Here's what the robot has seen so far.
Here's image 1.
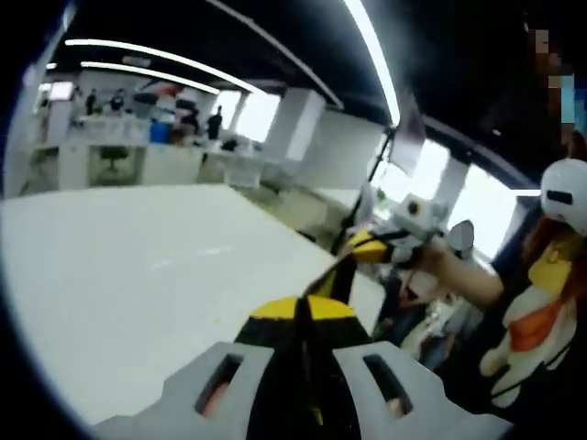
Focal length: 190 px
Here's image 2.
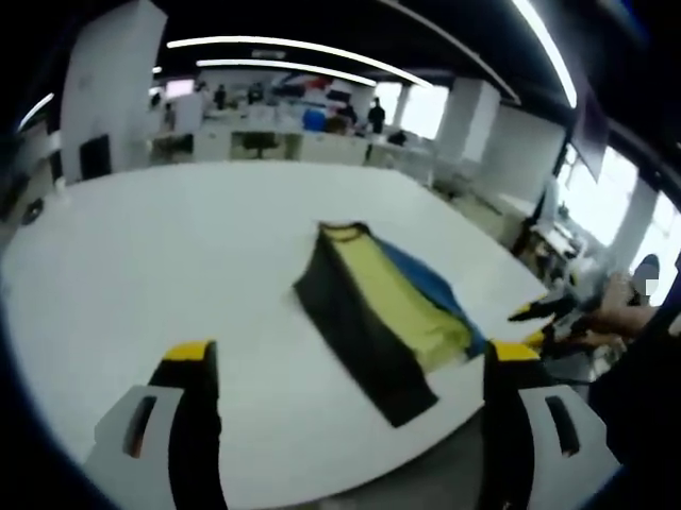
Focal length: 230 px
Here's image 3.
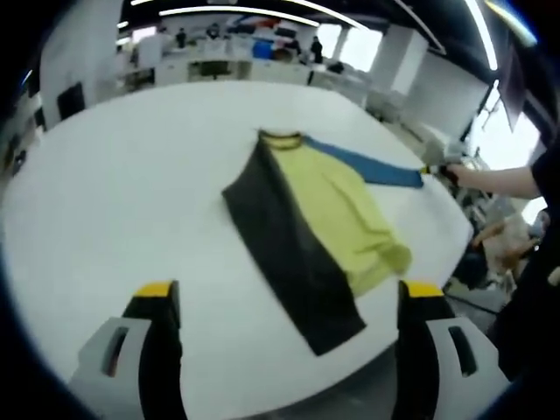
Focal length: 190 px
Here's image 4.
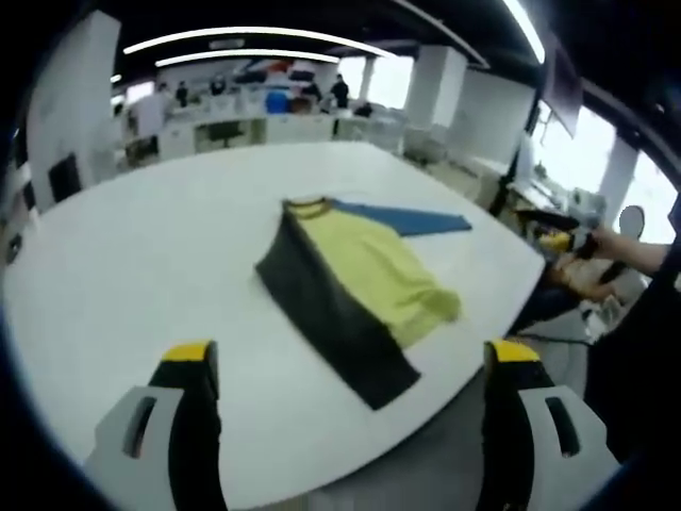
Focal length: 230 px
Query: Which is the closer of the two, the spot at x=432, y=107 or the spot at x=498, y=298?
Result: the spot at x=498, y=298
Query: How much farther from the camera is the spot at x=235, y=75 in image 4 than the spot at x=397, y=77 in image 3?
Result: 1.51 metres
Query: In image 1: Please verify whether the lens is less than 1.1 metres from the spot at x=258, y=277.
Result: yes
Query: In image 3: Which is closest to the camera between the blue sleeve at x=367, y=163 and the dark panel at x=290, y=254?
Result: the dark panel
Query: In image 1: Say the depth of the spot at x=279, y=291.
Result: 0.58 metres
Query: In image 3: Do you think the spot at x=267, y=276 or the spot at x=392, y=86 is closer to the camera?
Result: the spot at x=267, y=276
